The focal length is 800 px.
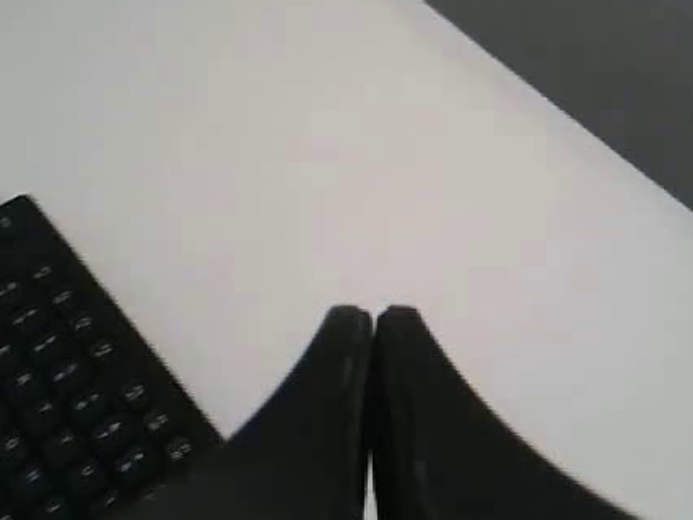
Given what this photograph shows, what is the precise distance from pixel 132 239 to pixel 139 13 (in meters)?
0.183

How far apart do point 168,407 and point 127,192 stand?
137mm

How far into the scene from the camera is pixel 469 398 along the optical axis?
0.292 feet

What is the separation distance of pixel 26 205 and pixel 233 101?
14.5 cm

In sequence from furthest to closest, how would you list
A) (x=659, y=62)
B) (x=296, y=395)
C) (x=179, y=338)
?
1. (x=659, y=62)
2. (x=179, y=338)
3. (x=296, y=395)

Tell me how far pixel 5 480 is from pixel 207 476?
34.9 cm

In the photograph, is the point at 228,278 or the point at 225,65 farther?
the point at 225,65

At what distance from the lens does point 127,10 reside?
0.548 metres

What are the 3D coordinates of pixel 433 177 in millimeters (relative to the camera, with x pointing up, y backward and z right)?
(53, -511, 56)

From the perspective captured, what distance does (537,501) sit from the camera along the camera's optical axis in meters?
0.067

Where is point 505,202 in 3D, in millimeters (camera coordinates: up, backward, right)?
(37, -510, 102)

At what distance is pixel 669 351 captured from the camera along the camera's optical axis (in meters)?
0.470

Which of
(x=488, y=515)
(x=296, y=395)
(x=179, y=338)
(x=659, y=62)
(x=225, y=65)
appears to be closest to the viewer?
(x=488, y=515)

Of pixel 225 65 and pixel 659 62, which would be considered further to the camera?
pixel 659 62

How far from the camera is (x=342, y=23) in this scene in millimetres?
572

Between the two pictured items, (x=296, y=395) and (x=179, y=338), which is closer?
(x=296, y=395)

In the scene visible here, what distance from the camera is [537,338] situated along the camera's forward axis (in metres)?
0.462

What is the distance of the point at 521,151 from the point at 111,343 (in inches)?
11.33

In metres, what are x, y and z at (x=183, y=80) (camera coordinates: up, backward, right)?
(0.119, -0.525, -0.108)

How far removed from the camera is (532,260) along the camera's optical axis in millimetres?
489

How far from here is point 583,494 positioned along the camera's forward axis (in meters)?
0.070

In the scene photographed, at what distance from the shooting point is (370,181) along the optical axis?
1.649 ft

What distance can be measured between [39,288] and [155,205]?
8.1 centimetres
